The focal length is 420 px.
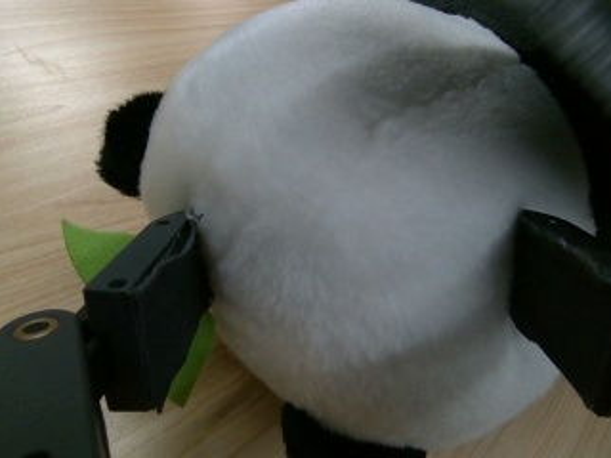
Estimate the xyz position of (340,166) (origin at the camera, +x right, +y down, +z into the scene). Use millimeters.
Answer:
(7, -13, 87)

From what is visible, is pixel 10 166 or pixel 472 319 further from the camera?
pixel 10 166

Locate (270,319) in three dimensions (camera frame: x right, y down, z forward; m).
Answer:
(-0.007, 0.019, 0.087)

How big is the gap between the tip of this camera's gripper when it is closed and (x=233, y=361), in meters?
0.069

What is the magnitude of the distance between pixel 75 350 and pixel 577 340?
8.0 cm

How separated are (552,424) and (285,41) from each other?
0.586 ft

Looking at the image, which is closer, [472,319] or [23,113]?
[472,319]

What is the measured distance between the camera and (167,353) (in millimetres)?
78

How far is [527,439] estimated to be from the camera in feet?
0.526

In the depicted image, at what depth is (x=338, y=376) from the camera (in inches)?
3.29

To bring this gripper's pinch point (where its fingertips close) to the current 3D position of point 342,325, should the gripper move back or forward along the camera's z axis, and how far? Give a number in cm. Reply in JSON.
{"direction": "back", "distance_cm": 2.7}

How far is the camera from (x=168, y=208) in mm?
108

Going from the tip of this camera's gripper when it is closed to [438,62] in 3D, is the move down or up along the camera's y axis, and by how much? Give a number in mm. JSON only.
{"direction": "up", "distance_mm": 37}

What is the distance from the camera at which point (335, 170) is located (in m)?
0.087

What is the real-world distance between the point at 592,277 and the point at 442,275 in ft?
0.095

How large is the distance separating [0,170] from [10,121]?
0.102ft

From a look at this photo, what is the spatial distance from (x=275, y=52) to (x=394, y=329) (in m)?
0.066

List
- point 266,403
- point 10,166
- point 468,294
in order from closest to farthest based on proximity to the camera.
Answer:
point 468,294 < point 266,403 < point 10,166

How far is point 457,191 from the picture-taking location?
83 mm

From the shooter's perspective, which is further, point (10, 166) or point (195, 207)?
point (10, 166)

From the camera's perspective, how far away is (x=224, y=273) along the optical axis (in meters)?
0.094

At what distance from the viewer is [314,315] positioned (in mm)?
86

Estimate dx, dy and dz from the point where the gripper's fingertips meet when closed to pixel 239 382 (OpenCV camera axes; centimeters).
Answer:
(-3.4, 5.2, 3.3)

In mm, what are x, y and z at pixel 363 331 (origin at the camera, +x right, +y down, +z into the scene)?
(12, 21, 85)

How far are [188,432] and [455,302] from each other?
0.316ft

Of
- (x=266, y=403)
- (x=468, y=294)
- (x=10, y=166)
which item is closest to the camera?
(x=468, y=294)

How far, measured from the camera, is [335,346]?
8.4 centimetres
